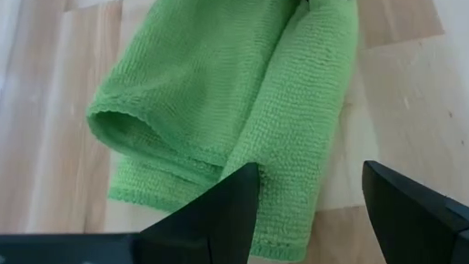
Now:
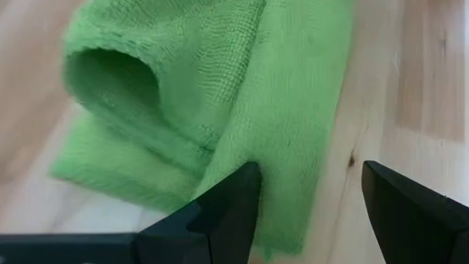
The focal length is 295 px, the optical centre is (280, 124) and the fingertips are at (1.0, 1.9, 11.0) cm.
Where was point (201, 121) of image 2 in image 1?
[210, 146]
